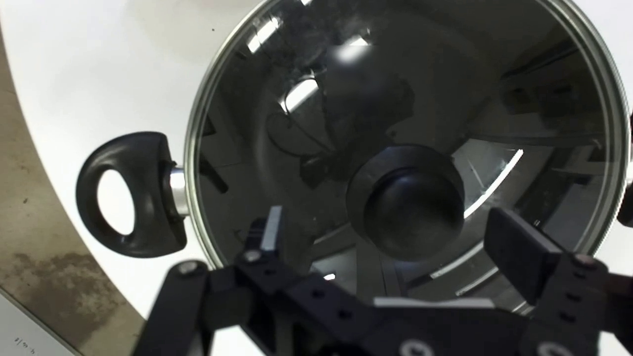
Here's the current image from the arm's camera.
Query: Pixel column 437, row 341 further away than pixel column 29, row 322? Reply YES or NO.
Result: NO
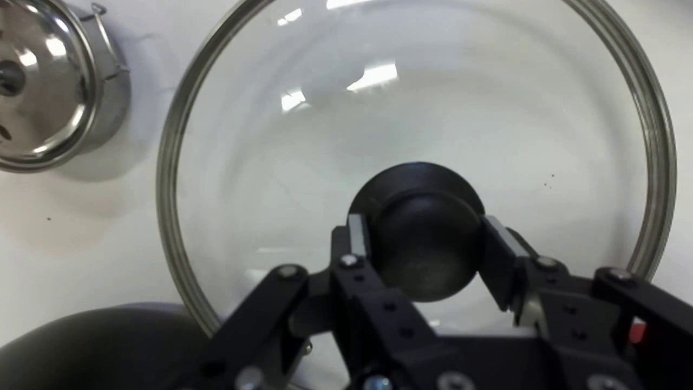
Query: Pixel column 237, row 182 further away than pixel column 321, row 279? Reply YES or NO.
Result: YES
